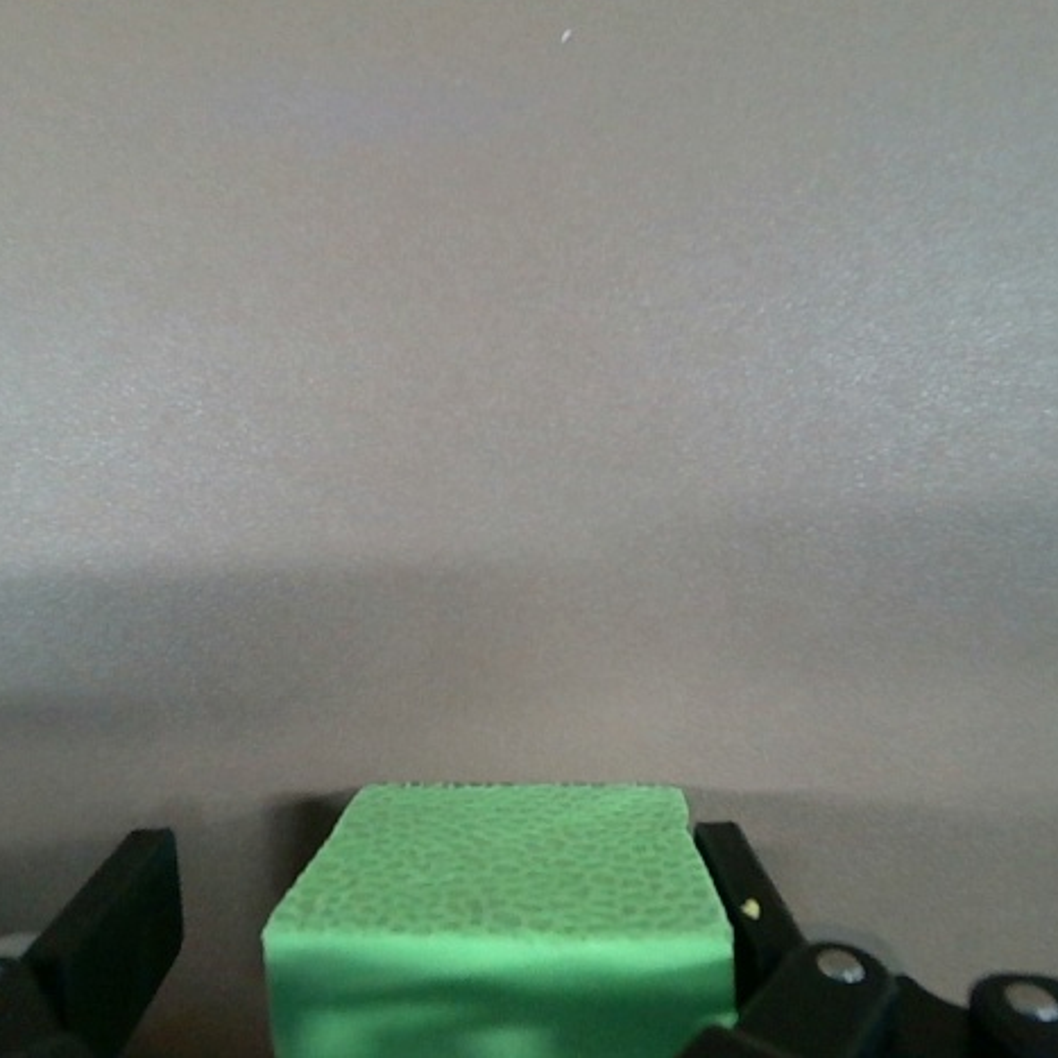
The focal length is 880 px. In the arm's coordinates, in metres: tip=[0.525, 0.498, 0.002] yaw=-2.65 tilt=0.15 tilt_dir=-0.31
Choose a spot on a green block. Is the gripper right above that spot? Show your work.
Green block: pixel (463, 920)
Spot straight below the gripper: (439, 836)
Offset right in the picture ≈ 0.012 m
Offset up in the picture ≈ 0.007 m (as if seen from straight overhead; perspective puts the point's pixel below the landing spot)
Picture right, in the arm's axes = (cos(yaw), sin(yaw)) = (cos(-2.65), sin(-2.65)) = (-0.882, -0.472)
Picture up, in the arm's axes = (-sin(yaw), cos(yaw)) = (0.472, -0.882)
Move = offset right × picture right + offset up × picture up = 0.012 × (-0.882, -0.472) + 0.007 × (0.472, -0.882) = (-0.007, -0.012) m
Target = tip + move = (0.525, 0.498) + (-0.007, -0.012) = (0.518, 0.486) m
Length of the move = √((-0.007)² + (-0.012)²) = 0.014 m
Lined up (within 0.02 m)? 0.014 < 0.02, so yes
